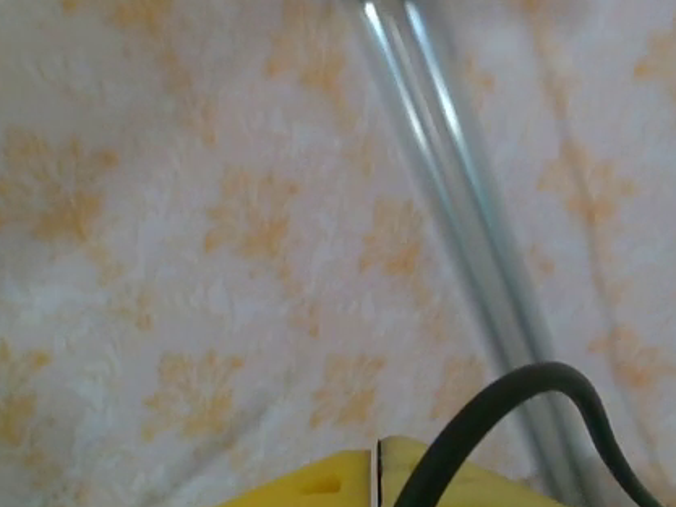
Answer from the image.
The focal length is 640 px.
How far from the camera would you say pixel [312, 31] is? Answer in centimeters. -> ~32.7 cm.
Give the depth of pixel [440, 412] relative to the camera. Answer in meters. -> ~0.423 m.
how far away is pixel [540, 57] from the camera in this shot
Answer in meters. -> ~0.301 m.
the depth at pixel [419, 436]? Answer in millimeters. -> ~415 mm.
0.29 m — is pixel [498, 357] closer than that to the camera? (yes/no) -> No.
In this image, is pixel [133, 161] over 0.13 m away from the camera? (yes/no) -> Yes.
